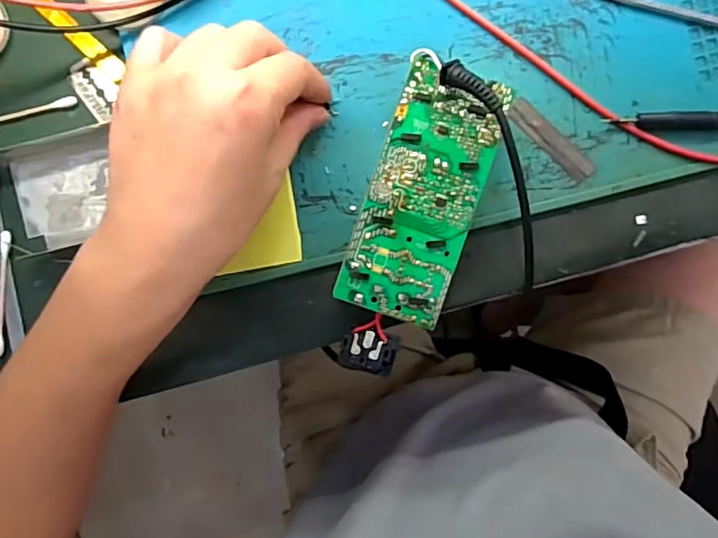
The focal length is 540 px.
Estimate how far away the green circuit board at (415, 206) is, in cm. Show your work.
Edge pixels: (436, 55), (354, 305)
Actual size: about 14.3 cm
Apparent size = sqrt((436 - 354)^2 + (305 - 55)^2) = 263 px
Depth = focal length * actual size / apparent size = 540 * 14.3 / 263 = 29.4 cm
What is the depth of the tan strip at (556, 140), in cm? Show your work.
Edge pixels: (512, 103), (589, 177)
Actual size: about 6.0 cm
Apparent size = sqrt((589 - 512)^2 + (177 - 103)^2) = 107 px
Depth = focal length * actual size / apparent size = 540 * 6.0 / 107 = 30.3 cm
